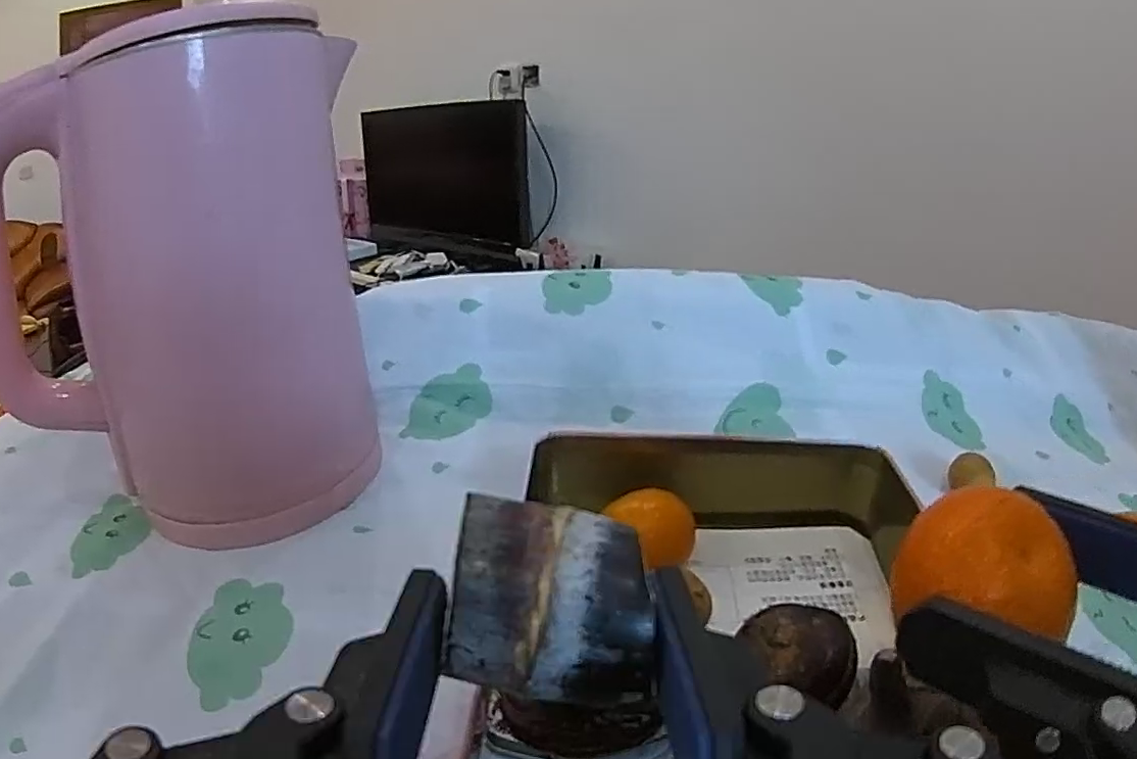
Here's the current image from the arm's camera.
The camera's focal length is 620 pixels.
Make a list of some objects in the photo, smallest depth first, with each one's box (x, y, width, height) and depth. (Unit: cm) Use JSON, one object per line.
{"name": "dark brown round fruit", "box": [736, 604, 121, 104], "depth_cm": 16.5}
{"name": "rectangular metal tray", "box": [527, 433, 394, 143], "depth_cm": 25.1}
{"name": "small brown fruit", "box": [947, 452, 50, 38], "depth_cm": 26.8}
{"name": "black television", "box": [361, 99, 171, 150], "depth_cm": 177.8}

